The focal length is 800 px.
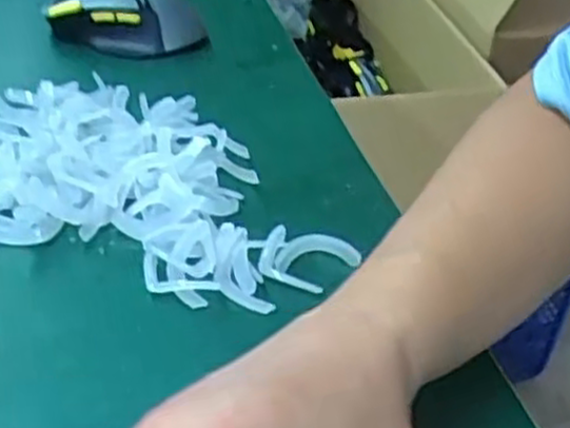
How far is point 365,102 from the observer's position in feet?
2.408

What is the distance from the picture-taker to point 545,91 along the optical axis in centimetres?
37.6

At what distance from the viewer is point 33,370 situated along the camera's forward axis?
36.1 cm

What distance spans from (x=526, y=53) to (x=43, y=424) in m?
0.709

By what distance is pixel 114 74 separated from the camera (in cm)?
61.3

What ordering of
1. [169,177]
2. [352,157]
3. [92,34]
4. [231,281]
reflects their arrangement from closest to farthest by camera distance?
[231,281], [169,177], [352,157], [92,34]

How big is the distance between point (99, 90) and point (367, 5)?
693 millimetres

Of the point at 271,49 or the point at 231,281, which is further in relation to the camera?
the point at 271,49

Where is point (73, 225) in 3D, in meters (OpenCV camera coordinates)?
(-0.113, 0.006, 0.433)

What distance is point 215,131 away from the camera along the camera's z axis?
509 mm

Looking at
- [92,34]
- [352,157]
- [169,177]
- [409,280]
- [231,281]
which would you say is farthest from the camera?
[92,34]

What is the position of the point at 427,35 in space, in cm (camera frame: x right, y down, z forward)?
(22.5, -28.3, 127.2)

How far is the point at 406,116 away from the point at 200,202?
38.0 centimetres

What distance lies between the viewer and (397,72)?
1.275 metres

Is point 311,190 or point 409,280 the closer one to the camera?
point 409,280

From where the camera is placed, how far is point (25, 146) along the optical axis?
1.549ft

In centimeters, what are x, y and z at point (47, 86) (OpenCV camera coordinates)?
(-15.6, -8.3, 53.8)

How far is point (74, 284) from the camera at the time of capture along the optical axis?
1.342 ft

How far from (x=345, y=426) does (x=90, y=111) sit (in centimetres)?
34.0

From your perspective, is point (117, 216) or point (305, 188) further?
point (305, 188)

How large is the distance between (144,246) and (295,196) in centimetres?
9.8

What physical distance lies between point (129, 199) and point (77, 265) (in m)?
0.052

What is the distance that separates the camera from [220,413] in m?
0.225
